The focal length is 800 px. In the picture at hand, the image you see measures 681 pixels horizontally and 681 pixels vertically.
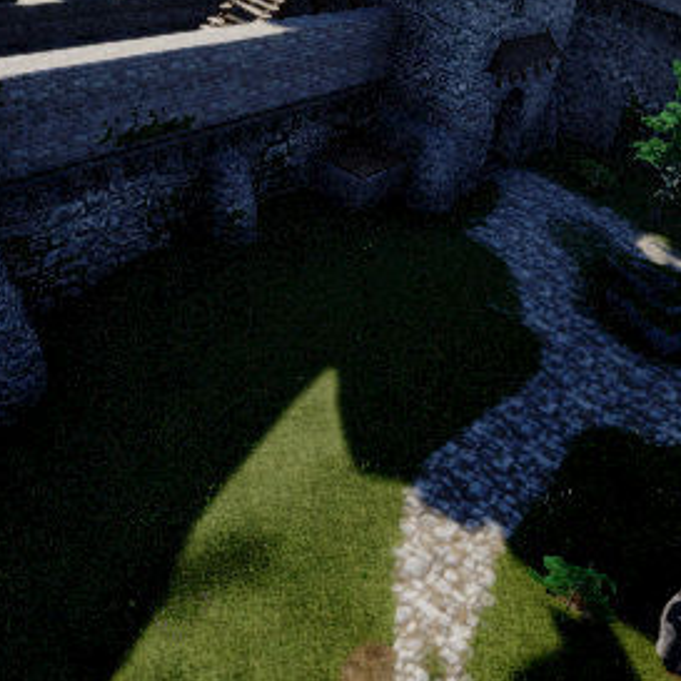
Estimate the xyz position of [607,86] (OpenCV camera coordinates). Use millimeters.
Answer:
(14169, -13555, 39363)

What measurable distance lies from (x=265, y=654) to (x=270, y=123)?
17180 millimetres

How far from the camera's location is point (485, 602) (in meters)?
17.5

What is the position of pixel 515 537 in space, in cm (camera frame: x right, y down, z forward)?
(420, 454, 1887)

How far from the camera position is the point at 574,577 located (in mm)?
17025

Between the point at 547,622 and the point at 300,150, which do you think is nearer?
the point at 547,622

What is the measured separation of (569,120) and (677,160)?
12072mm

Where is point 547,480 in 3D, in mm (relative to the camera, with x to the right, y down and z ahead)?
(5418, 3538, 20398)

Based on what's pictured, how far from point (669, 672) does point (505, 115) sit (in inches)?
1021

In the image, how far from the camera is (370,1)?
30278 mm

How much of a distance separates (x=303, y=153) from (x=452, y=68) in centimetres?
650

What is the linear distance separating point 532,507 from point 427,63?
18.0 m

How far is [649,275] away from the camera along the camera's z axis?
87.2ft

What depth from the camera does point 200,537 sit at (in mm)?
19538

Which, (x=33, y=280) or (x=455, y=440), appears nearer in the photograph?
(x=455, y=440)

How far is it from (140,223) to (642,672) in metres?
18.4

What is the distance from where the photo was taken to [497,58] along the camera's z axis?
99.0ft

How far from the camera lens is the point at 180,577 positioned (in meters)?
19.1

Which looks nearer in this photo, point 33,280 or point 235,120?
point 33,280

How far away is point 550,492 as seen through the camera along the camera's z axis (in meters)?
20.1

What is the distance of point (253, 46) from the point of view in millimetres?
24492

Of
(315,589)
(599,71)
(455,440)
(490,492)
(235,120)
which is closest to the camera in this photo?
(315,589)

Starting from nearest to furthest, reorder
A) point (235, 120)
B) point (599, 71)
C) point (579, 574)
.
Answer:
point (579, 574) < point (235, 120) < point (599, 71)
